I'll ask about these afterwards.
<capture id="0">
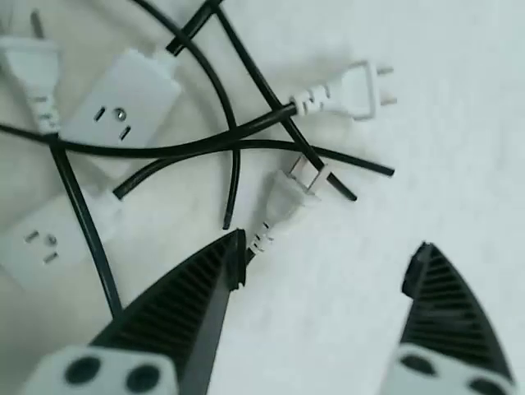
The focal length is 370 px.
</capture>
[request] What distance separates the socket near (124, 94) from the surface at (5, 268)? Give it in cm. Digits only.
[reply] 8.7
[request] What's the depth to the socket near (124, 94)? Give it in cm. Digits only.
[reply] 14.5
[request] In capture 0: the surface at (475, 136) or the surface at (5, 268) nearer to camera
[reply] surface at (5, 268)
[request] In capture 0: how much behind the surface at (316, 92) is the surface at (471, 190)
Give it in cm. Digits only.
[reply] 2.8
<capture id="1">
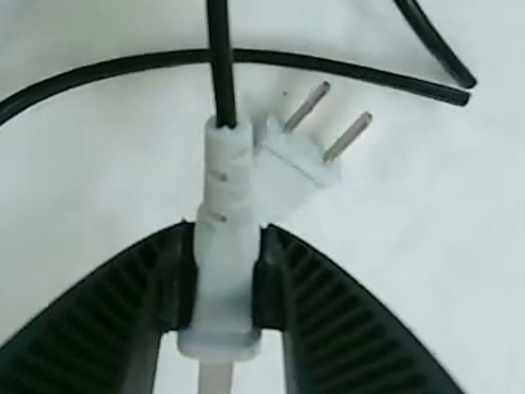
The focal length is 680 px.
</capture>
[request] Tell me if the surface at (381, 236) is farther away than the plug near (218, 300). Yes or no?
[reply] Yes.
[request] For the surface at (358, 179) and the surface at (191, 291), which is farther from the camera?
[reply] surface at (358, 179)
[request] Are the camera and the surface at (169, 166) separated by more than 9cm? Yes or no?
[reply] Yes.
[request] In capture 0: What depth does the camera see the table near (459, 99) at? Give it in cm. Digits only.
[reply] 17.2
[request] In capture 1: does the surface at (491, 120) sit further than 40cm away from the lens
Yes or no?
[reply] No.
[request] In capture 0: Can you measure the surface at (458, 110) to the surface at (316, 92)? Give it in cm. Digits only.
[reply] 7.2
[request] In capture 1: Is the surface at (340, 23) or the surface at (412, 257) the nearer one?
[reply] surface at (340, 23)
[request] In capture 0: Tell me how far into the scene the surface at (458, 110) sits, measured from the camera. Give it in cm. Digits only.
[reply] 17.3
